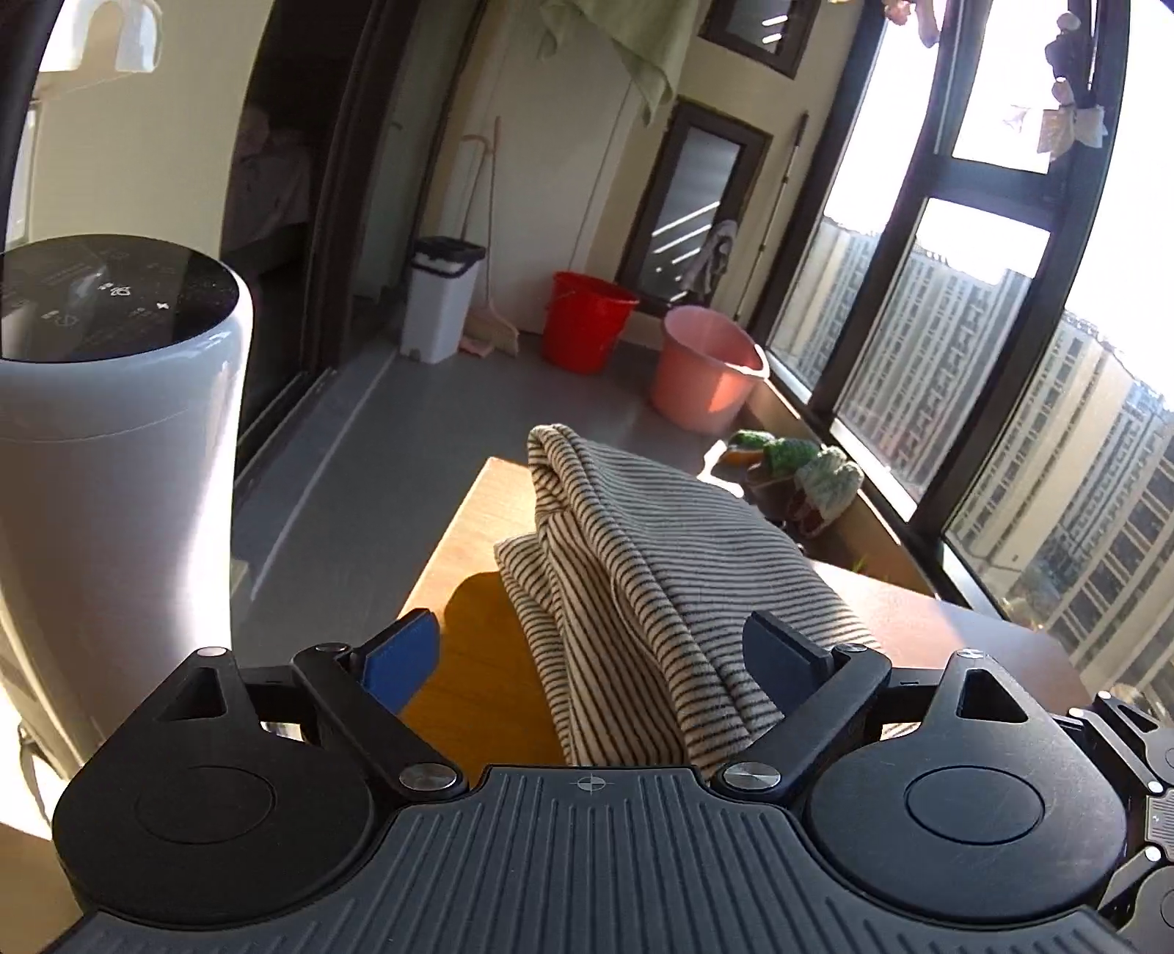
Let me know the depth of the red bucket located at <588, 310>.
Answer: 1.91 m
Let me know the depth of the striped knit garment.
Answer: 0.19 m
Let me know the depth of the white bin located at <446, 263>.
Answer: 1.56 m
